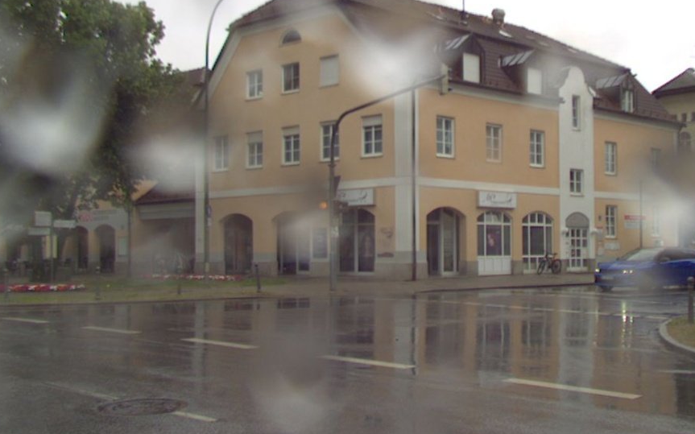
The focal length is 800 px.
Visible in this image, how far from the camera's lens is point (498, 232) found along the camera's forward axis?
37.4 metres

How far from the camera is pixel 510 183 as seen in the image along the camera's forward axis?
3534cm

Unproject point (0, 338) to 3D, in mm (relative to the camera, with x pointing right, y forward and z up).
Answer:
(-5554, 13057, -1899)

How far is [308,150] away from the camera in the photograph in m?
34.7

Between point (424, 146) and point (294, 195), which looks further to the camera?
point (294, 195)

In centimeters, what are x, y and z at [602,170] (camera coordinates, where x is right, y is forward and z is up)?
(1276, 3977, 227)

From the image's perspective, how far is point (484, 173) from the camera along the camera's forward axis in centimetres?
3429

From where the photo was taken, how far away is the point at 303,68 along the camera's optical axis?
35.1m

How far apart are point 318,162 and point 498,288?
955cm

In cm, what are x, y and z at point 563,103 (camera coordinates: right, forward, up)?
(1026, 3780, 522)

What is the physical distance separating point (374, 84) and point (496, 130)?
250 inches

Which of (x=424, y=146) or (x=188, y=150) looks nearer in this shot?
(x=424, y=146)

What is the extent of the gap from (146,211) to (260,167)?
8.82 metres

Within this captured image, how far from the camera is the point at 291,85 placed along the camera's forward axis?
42.4 meters

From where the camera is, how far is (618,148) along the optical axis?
4074 centimetres

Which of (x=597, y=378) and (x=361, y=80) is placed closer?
(x=361, y=80)

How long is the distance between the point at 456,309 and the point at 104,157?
15.3 meters

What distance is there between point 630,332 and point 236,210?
68.9 feet

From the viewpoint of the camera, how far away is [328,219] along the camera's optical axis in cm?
3393

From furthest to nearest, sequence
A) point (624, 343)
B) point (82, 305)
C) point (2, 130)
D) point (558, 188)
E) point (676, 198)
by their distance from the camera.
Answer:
1. point (676, 198)
2. point (624, 343)
3. point (558, 188)
4. point (2, 130)
5. point (82, 305)

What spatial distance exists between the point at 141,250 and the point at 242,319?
696 cm

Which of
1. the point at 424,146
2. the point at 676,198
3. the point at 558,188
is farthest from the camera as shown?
the point at 676,198

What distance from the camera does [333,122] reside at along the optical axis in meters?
33.9
